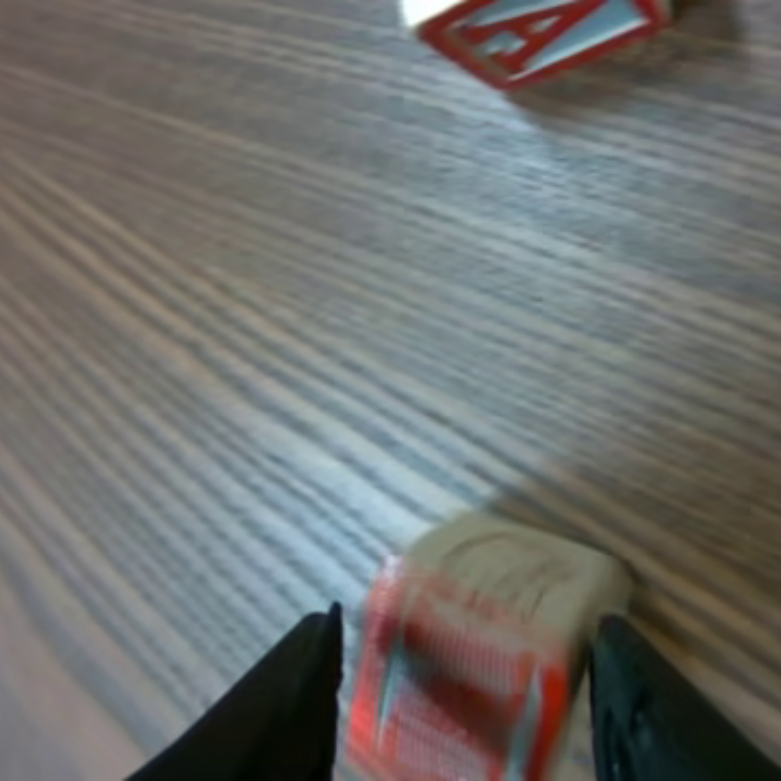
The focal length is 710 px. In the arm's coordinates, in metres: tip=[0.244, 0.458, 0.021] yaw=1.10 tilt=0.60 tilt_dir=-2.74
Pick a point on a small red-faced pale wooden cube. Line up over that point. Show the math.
Small red-faced pale wooden cube: at (513, 40)
Going straight down, the gripper lands at: (465, 646)
Gap right in the picture ≈ 0.001 m
Gap up in the picture ≈ 0.085 m
Picture right, in the arm's axes = (cos(yaw), sin(yaw)) = (cos(1.10), sin(1.10)) = (0.454, 0.891)
Picture up, in the arm's axes = (-sin(yaw), cos(yaw)) = (-0.891, 0.454)
Move = gap right × picture right + gap up × picture up = 0.001 × (0.454, 0.891) + 0.085 × (-0.891, 0.454) = (-0.075, 0.039) m
Goal = tip + move = (0.244, 0.458) + (-0.075, 0.039) = (0.169, 0.497) m
Distance to move = √((-0.075)² + 0.039²) = 0.085 m
Lined up before the move (within 0.02 m)? 0.085 ≥ 0.02, so no
